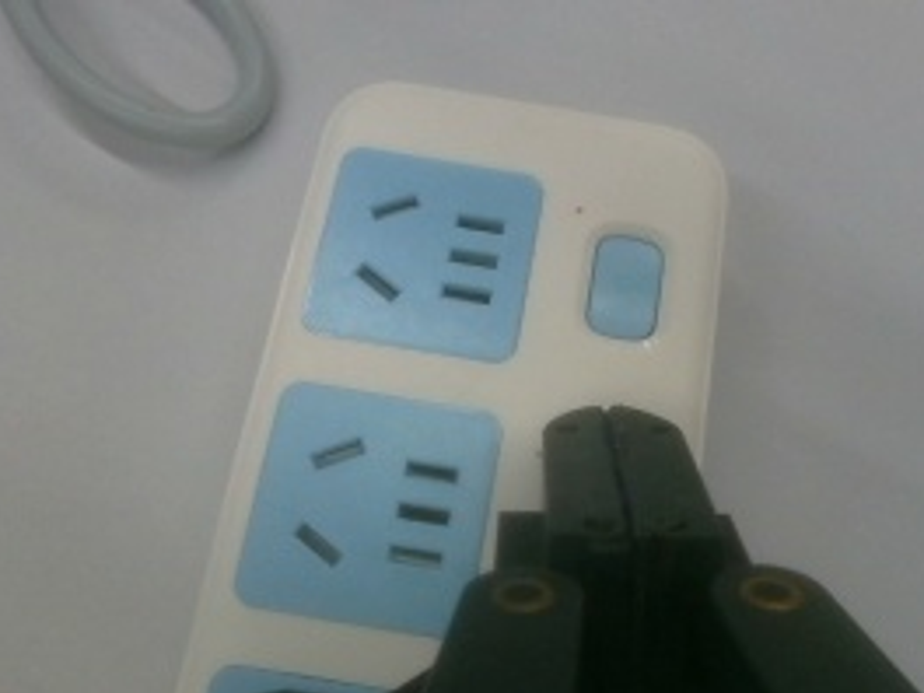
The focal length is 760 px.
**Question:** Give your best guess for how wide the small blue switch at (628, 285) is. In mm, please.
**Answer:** The span of the small blue switch at (628, 285) from edge to edge is 11 mm.

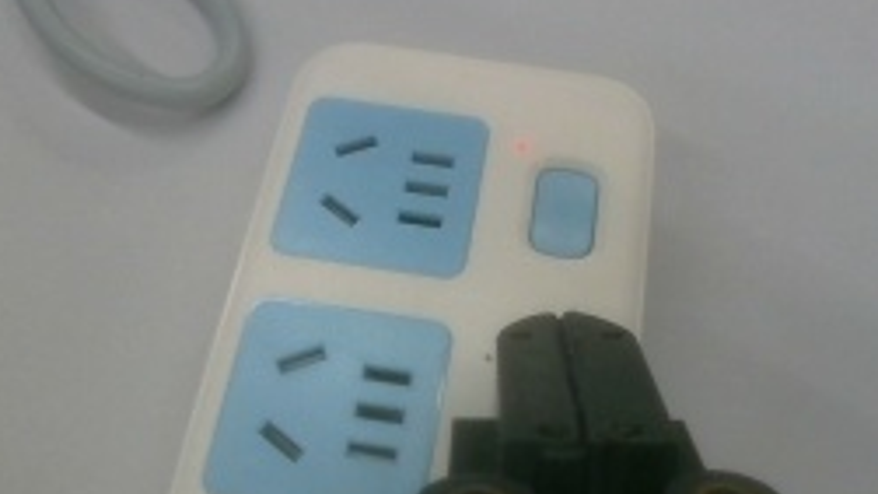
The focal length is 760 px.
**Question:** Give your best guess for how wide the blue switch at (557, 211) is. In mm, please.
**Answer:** The span of the blue switch at (557, 211) from edge to edge is 11 mm.

